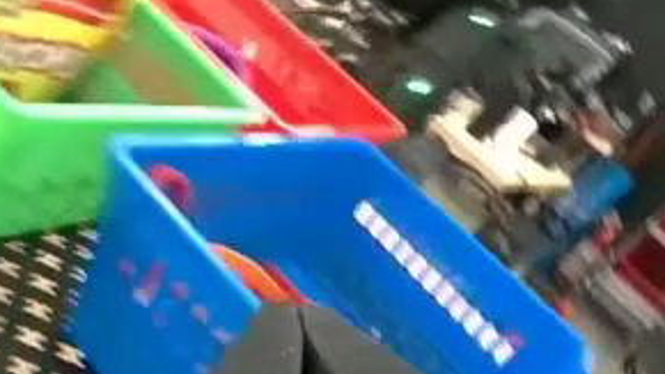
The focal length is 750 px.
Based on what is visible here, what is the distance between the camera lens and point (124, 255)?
16.4 centimetres

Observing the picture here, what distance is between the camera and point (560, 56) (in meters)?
2.692

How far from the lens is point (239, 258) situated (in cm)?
23.6

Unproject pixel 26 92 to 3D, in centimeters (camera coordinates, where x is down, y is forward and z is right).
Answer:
(-3.0, 22.9, -9.9)

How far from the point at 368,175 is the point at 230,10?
135 mm

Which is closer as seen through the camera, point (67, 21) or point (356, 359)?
point (356, 359)

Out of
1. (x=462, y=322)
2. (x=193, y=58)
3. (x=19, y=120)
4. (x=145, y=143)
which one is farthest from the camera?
(x=462, y=322)

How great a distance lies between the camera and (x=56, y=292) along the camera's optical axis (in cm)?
19.6

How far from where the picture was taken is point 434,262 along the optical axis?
0.280 m

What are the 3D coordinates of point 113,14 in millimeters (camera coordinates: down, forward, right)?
(-56, 238, -72)

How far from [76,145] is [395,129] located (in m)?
0.185

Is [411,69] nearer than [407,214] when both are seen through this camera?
No

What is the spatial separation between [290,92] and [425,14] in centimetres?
19.2

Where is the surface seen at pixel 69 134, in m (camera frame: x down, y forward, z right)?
(-0.012, 0.165, -0.060)

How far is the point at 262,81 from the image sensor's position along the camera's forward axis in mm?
365

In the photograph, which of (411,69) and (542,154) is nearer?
(411,69)

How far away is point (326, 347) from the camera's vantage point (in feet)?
0.286

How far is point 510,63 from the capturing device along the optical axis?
537 mm

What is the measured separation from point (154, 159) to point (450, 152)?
1.755 m

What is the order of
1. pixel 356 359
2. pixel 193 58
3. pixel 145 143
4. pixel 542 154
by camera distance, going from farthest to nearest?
pixel 542 154 → pixel 193 58 → pixel 145 143 → pixel 356 359

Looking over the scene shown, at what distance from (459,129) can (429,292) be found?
1646 millimetres

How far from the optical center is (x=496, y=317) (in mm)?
272

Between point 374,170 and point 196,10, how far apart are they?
150 millimetres
